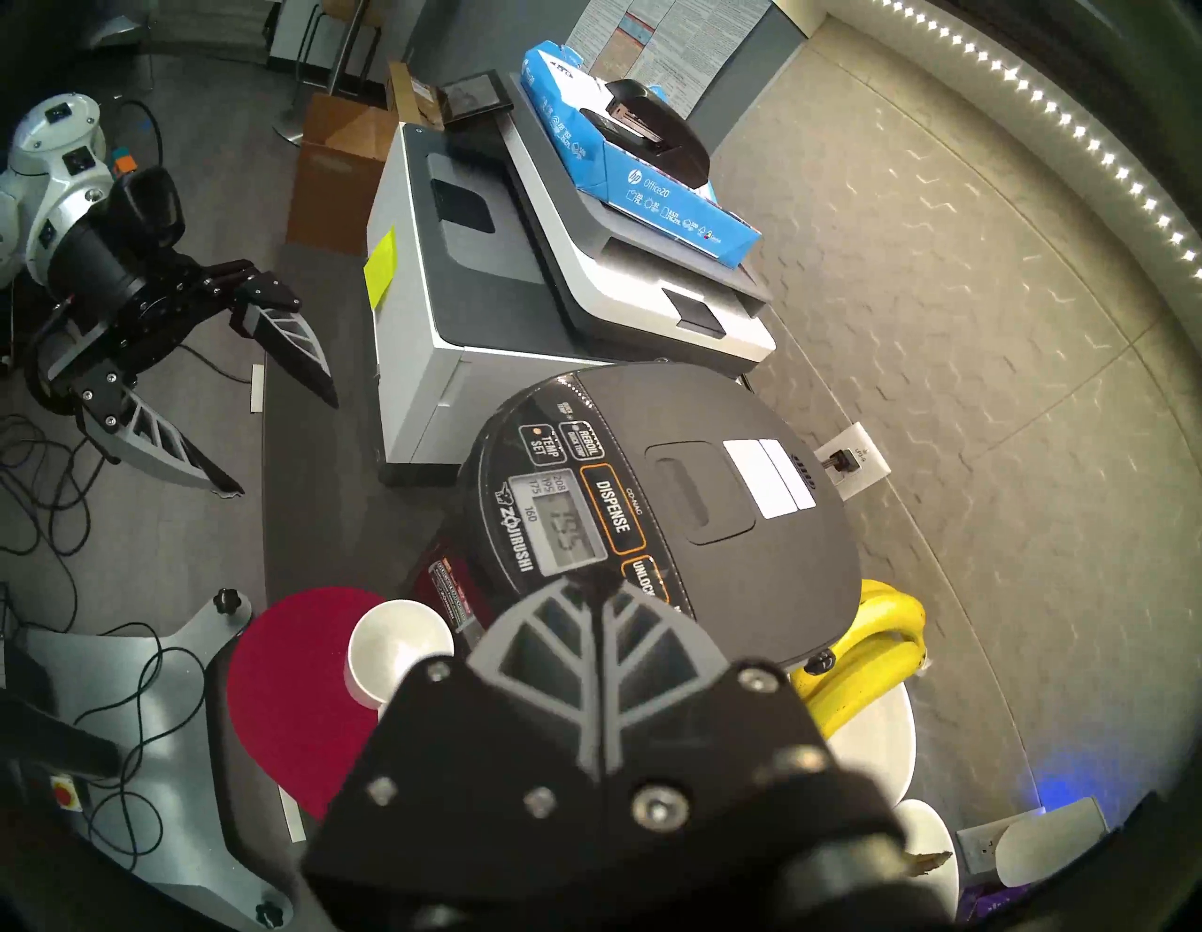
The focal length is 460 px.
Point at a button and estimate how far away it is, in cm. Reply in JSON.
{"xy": [611, 503], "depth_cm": 20.5}
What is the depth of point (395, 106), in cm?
162.6
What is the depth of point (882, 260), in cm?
52.2
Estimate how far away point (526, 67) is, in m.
0.47
